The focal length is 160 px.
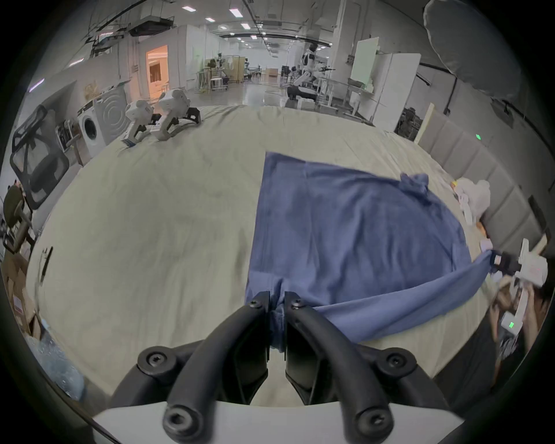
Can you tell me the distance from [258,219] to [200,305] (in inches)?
6.16

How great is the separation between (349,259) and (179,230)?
276 mm

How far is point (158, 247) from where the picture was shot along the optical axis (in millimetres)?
213

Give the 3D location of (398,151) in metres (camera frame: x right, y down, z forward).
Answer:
(0.614, -0.363, 0.635)

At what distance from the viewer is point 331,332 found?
0.198 feet

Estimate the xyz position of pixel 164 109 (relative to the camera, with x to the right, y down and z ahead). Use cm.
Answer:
(-42.9, -43.1, 42.5)

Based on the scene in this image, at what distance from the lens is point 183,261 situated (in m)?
0.207

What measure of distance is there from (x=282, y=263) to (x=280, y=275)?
0.060 ft

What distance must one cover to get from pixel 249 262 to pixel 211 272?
0.054 meters

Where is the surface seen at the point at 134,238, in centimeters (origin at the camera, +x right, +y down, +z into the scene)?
(-25.1, 2.8, 21.5)

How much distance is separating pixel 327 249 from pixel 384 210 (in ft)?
0.653

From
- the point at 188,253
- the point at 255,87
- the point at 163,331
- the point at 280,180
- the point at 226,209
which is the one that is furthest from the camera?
the point at 255,87

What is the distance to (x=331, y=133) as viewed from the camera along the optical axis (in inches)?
22.80

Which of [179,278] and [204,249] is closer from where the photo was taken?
[179,278]

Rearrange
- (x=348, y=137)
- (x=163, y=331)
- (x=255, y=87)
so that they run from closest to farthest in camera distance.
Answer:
1. (x=163, y=331)
2. (x=348, y=137)
3. (x=255, y=87)

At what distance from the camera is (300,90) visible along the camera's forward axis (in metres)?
2.854

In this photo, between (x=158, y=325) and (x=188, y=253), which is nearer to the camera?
(x=158, y=325)

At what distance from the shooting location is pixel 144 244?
0.696 ft

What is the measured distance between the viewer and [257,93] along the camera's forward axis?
362.5 centimetres

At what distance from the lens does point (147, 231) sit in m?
0.228

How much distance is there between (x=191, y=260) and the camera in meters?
0.210

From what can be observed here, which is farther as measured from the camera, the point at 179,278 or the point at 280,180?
the point at 280,180

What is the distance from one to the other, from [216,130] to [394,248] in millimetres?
622
